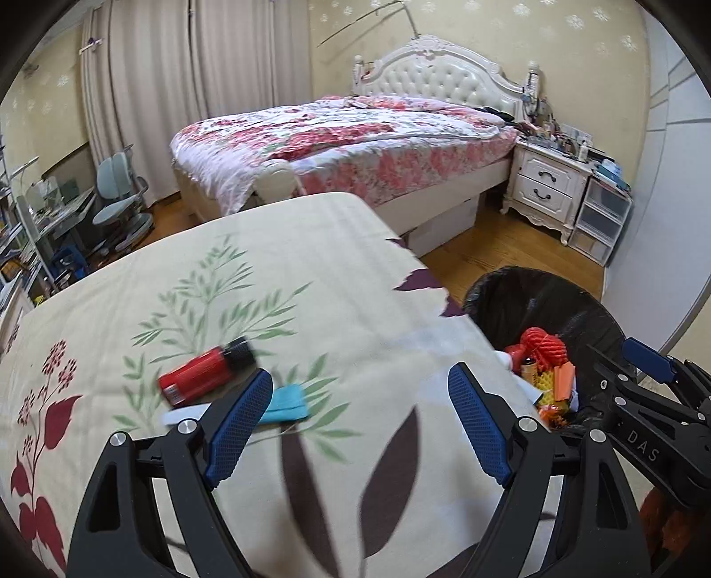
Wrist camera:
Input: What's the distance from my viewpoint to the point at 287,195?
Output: The point at 287,195 sits 21.7 in from the camera.
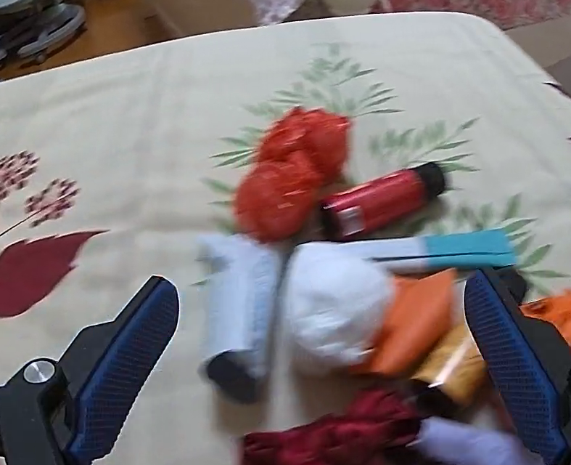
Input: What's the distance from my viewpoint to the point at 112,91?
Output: The point at 112,91 sits 13.6 in from the camera.
